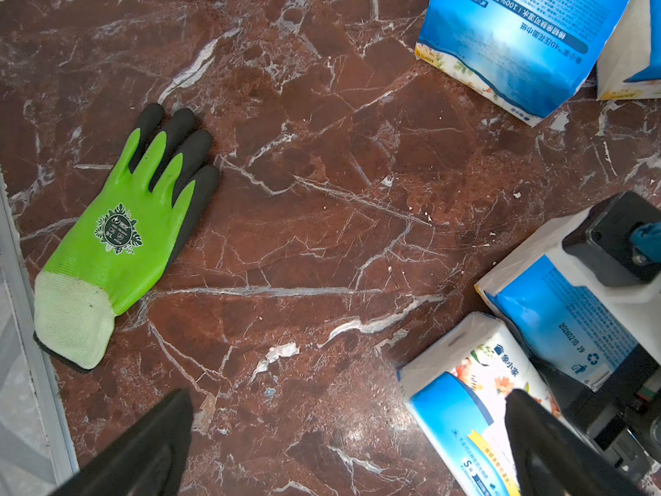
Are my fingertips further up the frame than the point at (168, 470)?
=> yes
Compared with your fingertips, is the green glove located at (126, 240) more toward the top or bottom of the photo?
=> top
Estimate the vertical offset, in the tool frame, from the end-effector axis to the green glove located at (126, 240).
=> down 5.1 centimetres
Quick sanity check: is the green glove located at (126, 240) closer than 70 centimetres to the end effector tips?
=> yes
